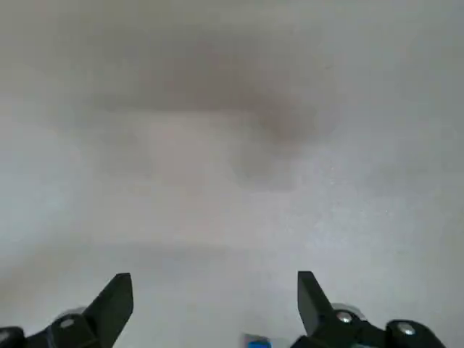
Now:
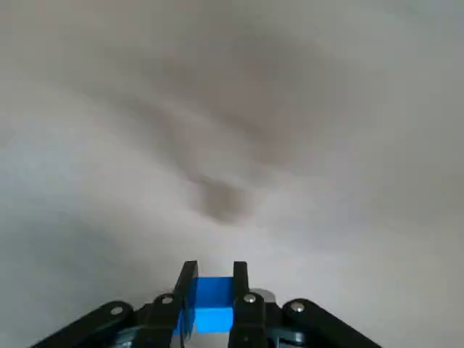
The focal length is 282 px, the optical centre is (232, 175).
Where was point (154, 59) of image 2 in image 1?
[263, 144]
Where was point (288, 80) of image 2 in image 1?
[390, 120]
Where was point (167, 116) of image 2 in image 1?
[287, 186]
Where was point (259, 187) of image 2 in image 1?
[387, 218]
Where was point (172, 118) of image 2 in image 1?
[291, 186]
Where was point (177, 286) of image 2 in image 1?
on the gripper
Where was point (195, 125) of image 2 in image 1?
[313, 186]
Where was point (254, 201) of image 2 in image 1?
[386, 232]
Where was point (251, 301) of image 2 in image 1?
on the gripper
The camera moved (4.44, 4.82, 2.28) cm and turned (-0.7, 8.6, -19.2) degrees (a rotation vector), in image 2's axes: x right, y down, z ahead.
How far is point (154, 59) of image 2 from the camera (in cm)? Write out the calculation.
In image 1: (263, 144)
Lens distortion: small
Corrected for the turn = (263, 144) rotated by (0.7, -8.6, 19.2) degrees = (230, 146)
Disparity in y = 146 - 59 = 87 px
Pixels from centre = 146 - 175 = -29 px
Depth = (focal length * move down - pixels from centre * move ahead) / disparity = (282 * 4.82 - (-29) * 2.28) / 87 = (1359.24 - (-66.12)) / 87 = 1425.36 / 87 = 16.4 cm
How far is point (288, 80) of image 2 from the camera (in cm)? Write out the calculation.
In image 1: (390, 120)
Lens distortion: small
Corrected for the turn = (390, 120) rotated by (0.7, -8.6, 19.2) degrees = (348, 165)
Disparity in y = 165 - 80 = 85 px
Pixels from centre = 165 - 175 = -10 px
Depth = (focal length * move down - pixels from centre * move ahead) / disparity = (282 * 4.82 - (-10) * 2.28) / 85 = (1359.24 - (-22.8)) / 85 = 1382.04 / 85 = 16.3 cm
